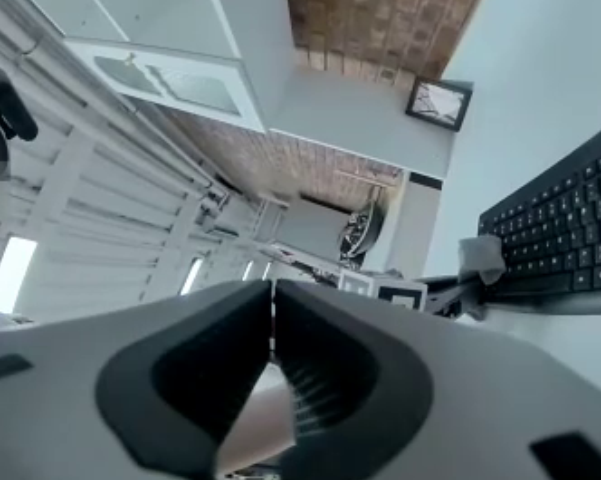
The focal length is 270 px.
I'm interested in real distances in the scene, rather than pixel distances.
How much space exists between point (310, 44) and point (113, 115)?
1470 millimetres

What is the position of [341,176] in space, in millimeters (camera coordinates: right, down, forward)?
(298, -444, 1923)

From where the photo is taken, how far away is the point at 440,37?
1.714ft

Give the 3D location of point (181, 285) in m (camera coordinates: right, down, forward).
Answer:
(-1.703, 0.722, 3.915)

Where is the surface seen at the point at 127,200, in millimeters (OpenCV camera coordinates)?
(-1731, -315, 2441)

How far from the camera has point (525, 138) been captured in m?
0.333

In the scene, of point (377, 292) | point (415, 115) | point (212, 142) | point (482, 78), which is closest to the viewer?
point (377, 292)

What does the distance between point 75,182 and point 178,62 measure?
1736mm

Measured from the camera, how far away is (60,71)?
3.020ft

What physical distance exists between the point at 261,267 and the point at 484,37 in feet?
15.025

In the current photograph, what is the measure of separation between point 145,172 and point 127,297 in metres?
1.629

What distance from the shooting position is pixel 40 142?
131.1 cm

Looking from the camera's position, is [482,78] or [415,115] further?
[415,115]

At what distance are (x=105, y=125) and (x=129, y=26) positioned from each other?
1428 millimetres

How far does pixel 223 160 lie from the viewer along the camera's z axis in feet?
8.889

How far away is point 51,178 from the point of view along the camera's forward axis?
1469 mm

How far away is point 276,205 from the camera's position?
3607 millimetres

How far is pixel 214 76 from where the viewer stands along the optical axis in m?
0.488

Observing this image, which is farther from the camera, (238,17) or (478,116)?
(478,116)

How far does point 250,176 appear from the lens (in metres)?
2.976

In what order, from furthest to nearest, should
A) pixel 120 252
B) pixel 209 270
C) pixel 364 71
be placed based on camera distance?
pixel 209 270, pixel 120 252, pixel 364 71

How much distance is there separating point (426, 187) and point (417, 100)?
677 millimetres
